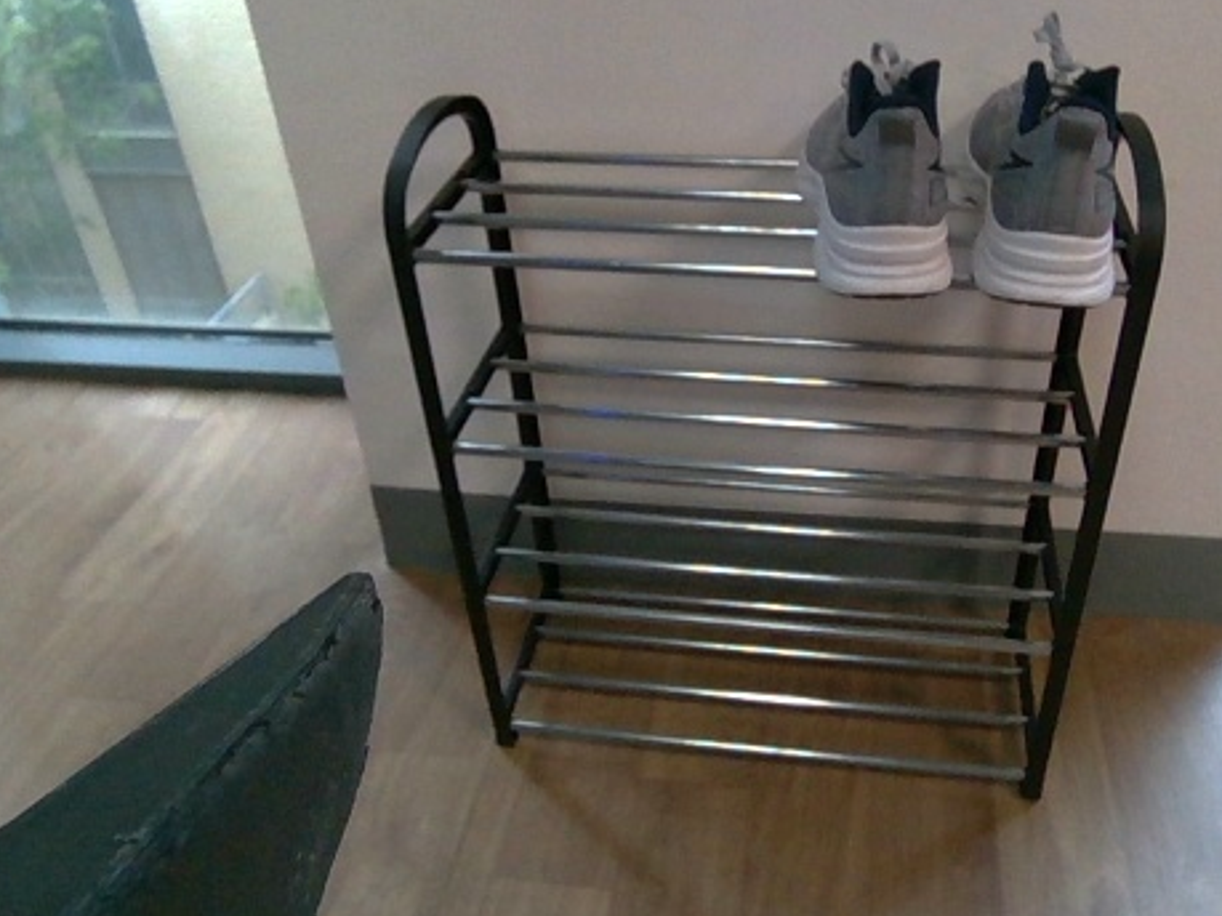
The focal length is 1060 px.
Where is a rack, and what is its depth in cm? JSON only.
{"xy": [802, 600], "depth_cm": 105.3}
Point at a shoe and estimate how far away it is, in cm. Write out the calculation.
Location: (874, 177)
Edges: (866, 65), (879, 294)
Span in the image = √((879 − 866)² + (294 − 65)²) = 229 px
Real span ≈ 13.2 cm
Distance from the camera = focal length × real span ÷ span in the image = 1060 × 13.2 ÷ 229 = 61.1 cm
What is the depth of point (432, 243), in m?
0.83
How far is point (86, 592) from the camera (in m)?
1.09
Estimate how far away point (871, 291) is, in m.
0.63
